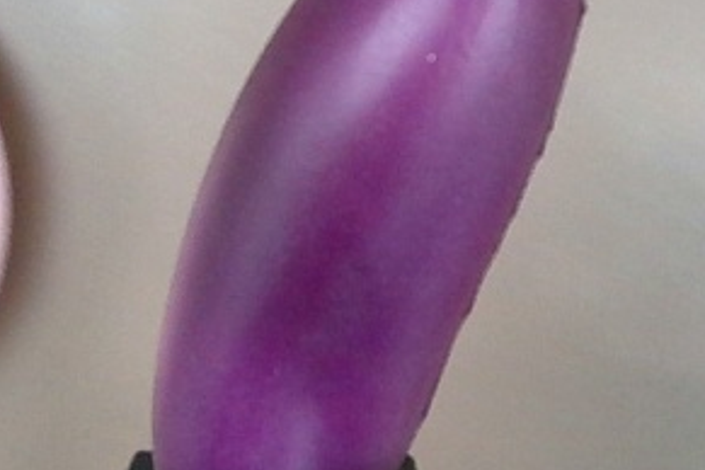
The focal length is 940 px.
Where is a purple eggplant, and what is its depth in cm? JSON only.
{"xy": [388, 124], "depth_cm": 9.3}
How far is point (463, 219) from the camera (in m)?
0.10
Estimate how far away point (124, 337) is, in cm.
35.9
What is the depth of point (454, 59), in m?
0.09
